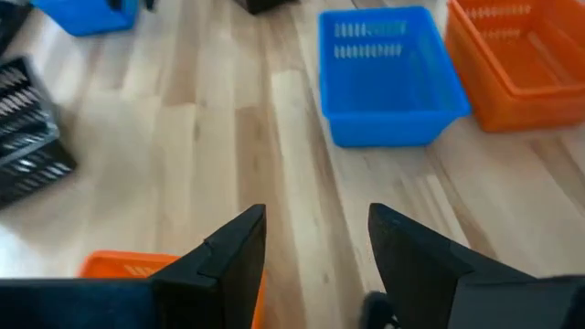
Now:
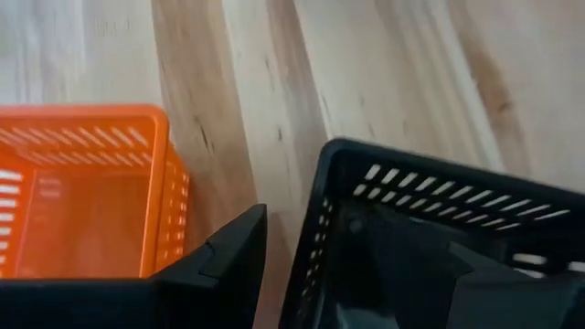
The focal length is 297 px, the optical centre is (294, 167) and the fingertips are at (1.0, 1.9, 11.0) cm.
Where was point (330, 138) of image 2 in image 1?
[364, 286]
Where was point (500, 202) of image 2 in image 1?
out of view
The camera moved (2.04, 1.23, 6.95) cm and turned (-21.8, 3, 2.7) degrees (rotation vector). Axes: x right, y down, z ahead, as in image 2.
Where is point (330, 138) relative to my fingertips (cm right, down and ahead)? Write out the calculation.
Match in image 1: (364, 286)
Lens distortion: small
Corrected for the turn = (364, 286) rotated by (21.8, -3, -2.7) degrees = (346, 164)
Shift in y = 164 − 138 = 26 px
Pixels from centre = 164 − 167 = -3 px
Depth = (focal length × move down − pixels from centre × move ahead) ÷ shift = (297 × 1.23 − (-3) × 6.95) ÷ 26 = (365.31 − (-20.85)) ÷ 26 = 386.16 ÷ 26 = 14.9 cm
Right of the camera = (x − centre x) × depth ÷ focal length = (330 − 294) × 14.9 ÷ 297 = 1.8 cm
Down from the camera = (y − centre y) × depth ÷ focal length = (138 − 167) × 14.9 ÷ 297 = -1.5 cm
Offset = (right, down, depth) − fingertips = (1.8, -1.5, 14.9) − (1.0, 1.9, 11.0) = (0.8, -3.4, 3.9) cm
Would closing now pinch that exact spot? no
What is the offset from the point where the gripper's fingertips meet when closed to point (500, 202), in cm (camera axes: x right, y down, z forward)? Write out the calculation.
Match in image 1: out of view, so can't triangulate
Depth ≈ 11.1 cm
Right of the camera = (x − centre x) × depth ÷ focal length = (500 − 294) × 11.1 ÷ 297 = 7.7 cm
Down from the camera = (y − centre y) × depth ÷ focal length = (202 − 167) × 11.1 ÷ 297 = 1.3 cm
Offset = (right, down, depth) − fingertips = (7.7, 1.3, 11.1) − (1.0, 1.9, 11.0) = (6.7, -0.6, 0.1) cm
Would closing now pinch that exact spot? no
